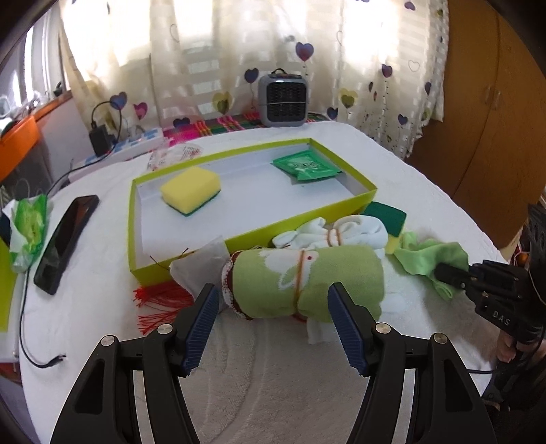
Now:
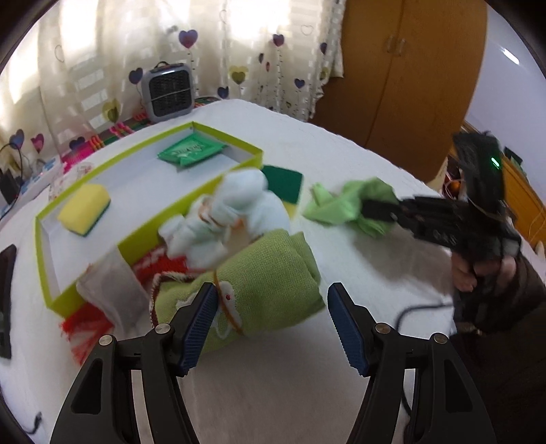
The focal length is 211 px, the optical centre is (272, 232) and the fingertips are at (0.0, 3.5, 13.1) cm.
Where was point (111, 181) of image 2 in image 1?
[222, 172]
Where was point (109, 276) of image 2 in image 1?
[208, 265]
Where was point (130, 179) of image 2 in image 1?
[242, 176]
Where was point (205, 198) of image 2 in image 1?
[322, 222]
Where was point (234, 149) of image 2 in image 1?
[349, 178]
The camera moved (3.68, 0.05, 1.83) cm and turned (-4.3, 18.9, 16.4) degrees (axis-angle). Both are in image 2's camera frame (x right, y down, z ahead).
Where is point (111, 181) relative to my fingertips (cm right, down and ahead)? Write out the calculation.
Same point in image 1: (222, 172)
Lens distortion: too large to triangulate
Estimated depth ≈ 21.7 cm
Right of the camera ≈ -21.6 cm
Down from the camera ≈ -6.8 cm
Offset = (right, down, depth) − fingertips = (-21.6, -6.8, 21.7) − (0.0, 3.5, 13.1) = (-21.6, -10.3, 8.6) cm
Is that point where the fingertips would close? no
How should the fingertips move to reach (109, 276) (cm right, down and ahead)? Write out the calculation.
Same point in image 1: (208, 265)
Lens distortion: too large to triangulate
Estimated depth ≈ 11.9 cm
Right of the camera ≈ -12.1 cm
Down from the camera ≈ 3.2 cm
Offset = (right, down, depth) − fingertips = (-12.1, 3.2, 11.9) − (0.0, 3.5, 13.1) = (-12.1, -0.3, -1.2) cm
Is that point where the fingertips would close? no
